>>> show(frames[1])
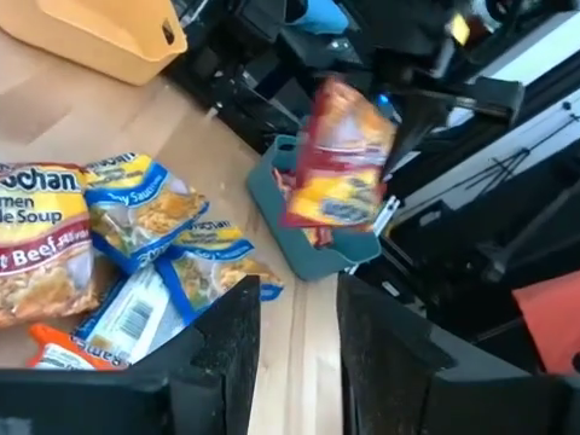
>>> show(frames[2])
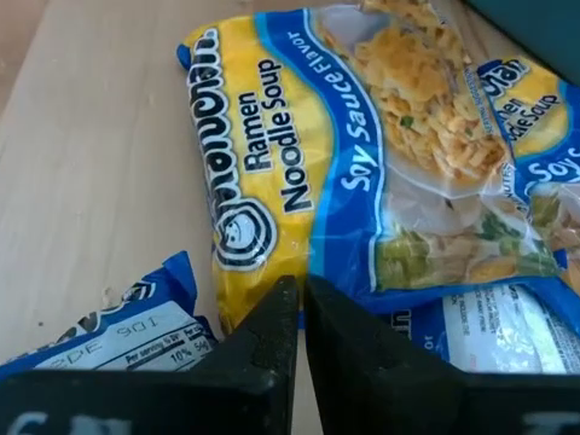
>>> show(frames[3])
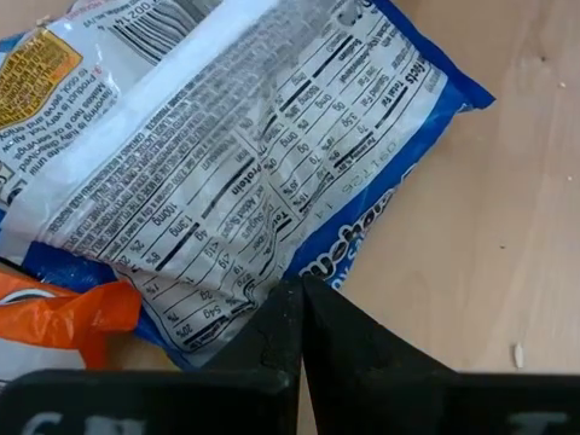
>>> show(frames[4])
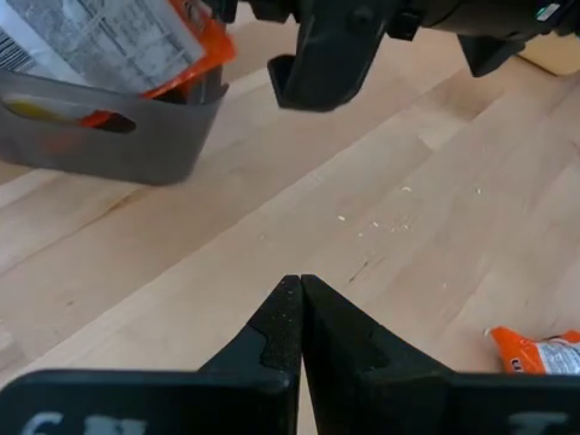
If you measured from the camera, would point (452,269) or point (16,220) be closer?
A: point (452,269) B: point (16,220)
B: point (16,220)
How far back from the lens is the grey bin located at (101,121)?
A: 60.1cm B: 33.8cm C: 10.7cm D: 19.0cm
D: 19.0cm
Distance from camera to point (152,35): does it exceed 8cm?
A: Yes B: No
A: Yes
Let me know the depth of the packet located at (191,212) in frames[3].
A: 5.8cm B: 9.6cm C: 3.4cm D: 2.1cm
B: 9.6cm
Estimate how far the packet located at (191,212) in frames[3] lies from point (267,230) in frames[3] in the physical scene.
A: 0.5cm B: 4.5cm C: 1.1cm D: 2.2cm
D: 2.2cm
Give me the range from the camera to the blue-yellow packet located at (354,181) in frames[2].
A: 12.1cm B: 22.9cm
A: 12.1cm
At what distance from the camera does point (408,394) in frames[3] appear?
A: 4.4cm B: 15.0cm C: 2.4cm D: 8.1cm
A: 4.4cm
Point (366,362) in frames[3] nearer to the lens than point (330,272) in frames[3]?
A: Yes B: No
A: Yes
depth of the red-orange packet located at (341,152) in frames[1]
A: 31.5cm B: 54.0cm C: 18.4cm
A: 31.5cm
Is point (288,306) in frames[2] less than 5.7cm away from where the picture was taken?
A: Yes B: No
B: No
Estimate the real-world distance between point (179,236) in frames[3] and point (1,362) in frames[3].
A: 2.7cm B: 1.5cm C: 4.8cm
C: 4.8cm
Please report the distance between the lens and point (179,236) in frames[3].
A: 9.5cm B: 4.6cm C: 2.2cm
A: 9.5cm
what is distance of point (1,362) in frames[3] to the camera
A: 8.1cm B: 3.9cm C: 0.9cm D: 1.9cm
A: 8.1cm
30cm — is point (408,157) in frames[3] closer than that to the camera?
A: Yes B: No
A: Yes
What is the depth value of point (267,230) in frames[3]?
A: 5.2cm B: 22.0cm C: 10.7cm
C: 10.7cm
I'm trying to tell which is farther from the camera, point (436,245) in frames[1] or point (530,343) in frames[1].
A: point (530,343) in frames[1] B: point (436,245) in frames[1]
B: point (436,245) in frames[1]
